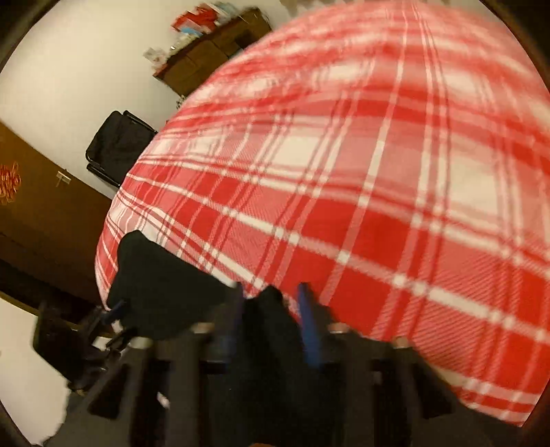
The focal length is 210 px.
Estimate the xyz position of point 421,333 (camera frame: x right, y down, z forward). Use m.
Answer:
(0.078, 0.050, 0.077)

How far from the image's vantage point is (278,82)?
10.24 inches

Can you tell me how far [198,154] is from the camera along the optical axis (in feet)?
0.86

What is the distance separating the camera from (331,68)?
21.2cm

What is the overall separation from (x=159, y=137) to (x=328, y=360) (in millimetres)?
488

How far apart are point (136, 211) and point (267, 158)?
0.736 feet

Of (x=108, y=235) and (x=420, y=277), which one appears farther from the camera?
(x=108, y=235)

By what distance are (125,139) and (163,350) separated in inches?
74.15

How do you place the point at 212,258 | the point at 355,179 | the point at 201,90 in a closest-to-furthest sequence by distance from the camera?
1. the point at 355,179
2. the point at 212,258
3. the point at 201,90

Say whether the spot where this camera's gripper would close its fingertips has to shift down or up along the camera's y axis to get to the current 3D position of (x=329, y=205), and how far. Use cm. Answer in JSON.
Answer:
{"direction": "up", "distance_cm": 5.6}

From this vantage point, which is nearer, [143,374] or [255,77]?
[143,374]

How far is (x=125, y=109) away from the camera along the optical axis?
1.34 metres

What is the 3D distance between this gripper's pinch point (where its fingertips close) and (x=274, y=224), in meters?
0.05

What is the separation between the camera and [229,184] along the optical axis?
20.2cm

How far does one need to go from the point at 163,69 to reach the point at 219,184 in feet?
6.48

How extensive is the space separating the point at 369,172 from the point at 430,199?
4.6 centimetres

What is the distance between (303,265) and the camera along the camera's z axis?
0.420 ft

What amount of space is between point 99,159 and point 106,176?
166 mm

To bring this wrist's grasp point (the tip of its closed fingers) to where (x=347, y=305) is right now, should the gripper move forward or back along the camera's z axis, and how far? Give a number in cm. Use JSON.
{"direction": "back", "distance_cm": 2.5}

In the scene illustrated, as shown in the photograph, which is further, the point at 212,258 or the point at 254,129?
the point at 254,129

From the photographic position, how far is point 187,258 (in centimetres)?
18.8

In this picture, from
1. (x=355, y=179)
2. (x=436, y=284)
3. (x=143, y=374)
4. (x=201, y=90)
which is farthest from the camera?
(x=201, y=90)

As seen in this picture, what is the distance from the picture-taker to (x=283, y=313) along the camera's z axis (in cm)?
11.7

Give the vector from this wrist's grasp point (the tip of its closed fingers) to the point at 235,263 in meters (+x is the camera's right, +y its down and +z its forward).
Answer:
(-0.026, -0.014, 0.028)

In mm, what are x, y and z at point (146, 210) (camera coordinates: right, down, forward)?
(-175, -35, 266)

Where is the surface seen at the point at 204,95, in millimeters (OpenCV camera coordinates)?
(-137, -301, 367)

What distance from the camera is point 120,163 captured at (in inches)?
51.76
